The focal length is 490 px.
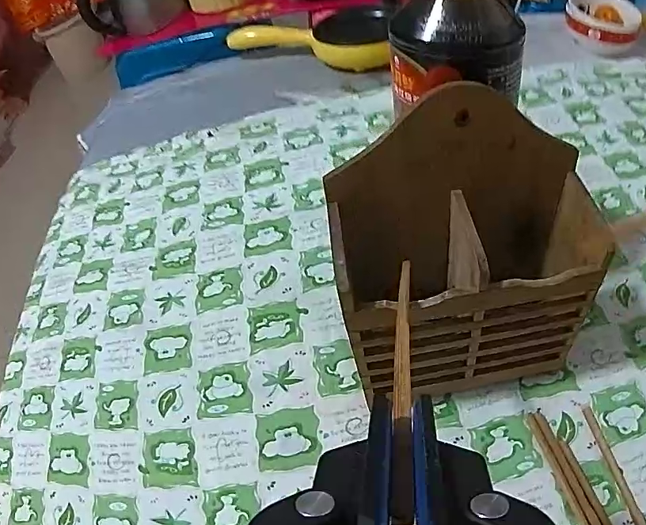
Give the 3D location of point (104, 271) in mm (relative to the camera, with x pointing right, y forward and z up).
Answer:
(-221, 458, -6)

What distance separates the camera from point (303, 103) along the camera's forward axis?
585 millimetres

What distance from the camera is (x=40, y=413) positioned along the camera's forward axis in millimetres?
362

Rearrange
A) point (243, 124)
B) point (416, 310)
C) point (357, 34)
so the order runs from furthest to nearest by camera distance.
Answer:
point (357, 34)
point (243, 124)
point (416, 310)

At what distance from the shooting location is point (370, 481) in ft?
0.286

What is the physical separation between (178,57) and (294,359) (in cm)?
73.0

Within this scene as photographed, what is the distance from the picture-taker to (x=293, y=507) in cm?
7.8

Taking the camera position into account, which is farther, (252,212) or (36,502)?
(252,212)

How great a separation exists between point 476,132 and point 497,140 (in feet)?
0.044

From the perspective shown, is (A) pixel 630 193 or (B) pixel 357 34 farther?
(B) pixel 357 34

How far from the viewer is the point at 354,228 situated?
0.888 ft

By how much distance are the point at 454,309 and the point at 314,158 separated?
0.305 metres

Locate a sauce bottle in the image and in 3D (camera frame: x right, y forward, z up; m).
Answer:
[456,26], at (0.062, 0.216, 0.119)

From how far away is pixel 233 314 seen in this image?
1.297 feet

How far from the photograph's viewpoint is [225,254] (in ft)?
1.440

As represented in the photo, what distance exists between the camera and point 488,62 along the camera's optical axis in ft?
0.721

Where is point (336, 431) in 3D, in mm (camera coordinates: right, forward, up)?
(7, 317, -115)

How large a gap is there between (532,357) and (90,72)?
6.444 feet

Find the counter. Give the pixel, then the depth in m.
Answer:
(147, 303), 0.419 m

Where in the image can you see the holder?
(464,264)
